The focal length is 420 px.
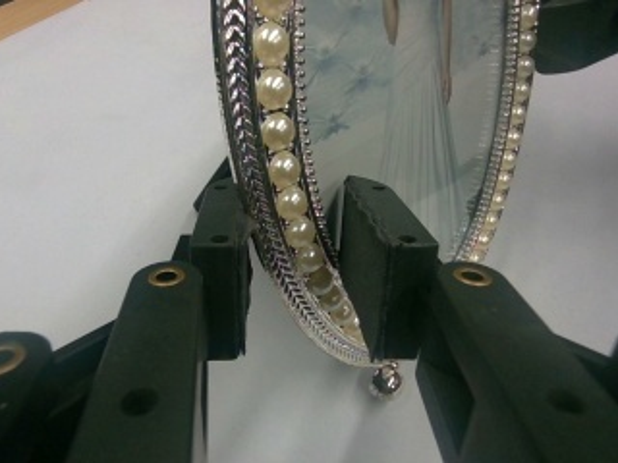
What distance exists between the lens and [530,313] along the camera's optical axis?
0.07m

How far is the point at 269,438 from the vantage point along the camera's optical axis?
0.466 ft

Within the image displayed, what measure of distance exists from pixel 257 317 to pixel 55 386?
115 millimetres

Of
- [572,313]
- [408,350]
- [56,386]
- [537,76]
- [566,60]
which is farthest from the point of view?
[537,76]

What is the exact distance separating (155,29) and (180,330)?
0.36 m

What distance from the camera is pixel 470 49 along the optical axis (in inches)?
5.49

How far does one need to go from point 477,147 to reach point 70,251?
17.6 centimetres

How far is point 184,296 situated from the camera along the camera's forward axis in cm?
6.9

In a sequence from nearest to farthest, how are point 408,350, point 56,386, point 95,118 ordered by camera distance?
point 56,386 → point 408,350 → point 95,118

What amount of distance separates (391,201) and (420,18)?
0.06 meters

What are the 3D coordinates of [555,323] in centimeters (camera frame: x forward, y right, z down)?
(18.5, 10.3, 3.9)

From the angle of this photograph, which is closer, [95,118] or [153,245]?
[153,245]

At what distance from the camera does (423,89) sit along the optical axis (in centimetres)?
13.0

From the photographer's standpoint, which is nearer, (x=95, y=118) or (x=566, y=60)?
(x=566, y=60)

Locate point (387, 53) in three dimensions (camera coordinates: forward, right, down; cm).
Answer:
(11.4, 2.0, -4.8)

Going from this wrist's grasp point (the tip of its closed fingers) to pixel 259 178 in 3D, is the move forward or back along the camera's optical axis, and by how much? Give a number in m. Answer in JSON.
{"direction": "back", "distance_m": 0.020}

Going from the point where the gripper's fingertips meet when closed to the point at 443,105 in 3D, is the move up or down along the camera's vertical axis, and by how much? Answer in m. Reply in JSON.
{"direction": "up", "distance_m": 0.036}

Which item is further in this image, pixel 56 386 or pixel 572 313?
pixel 572 313

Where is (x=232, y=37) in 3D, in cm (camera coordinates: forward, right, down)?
(7.9, -1.5, -3.7)

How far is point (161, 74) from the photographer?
30.0cm

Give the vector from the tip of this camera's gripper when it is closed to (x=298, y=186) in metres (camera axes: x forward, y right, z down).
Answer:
(-0.017, 0.003, -0.005)

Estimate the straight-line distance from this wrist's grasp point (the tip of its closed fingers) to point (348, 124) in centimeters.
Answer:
2.8

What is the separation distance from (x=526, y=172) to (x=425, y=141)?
14.5 centimetres

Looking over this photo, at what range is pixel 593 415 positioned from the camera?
0.05 meters

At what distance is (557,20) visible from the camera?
0.474 feet

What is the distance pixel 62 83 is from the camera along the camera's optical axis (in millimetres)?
280
